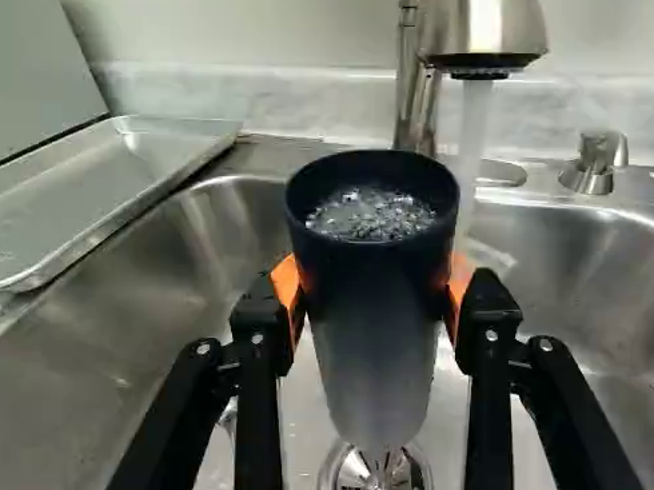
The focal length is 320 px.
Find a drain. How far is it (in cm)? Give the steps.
Position in the image: (354, 479)
Endpoints: (320, 473), (430, 473)
Size in the image = 430 − 320 = 110 px
True size ≈ 11.0 cm
Depth = focal length × true size / size in the image = 320 × 11.0 / 110 = 32.0 cm
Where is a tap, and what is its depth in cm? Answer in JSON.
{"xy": [473, 26], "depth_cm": 12.5}
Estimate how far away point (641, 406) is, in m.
0.320
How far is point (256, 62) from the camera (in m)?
0.470
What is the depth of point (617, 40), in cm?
37.2
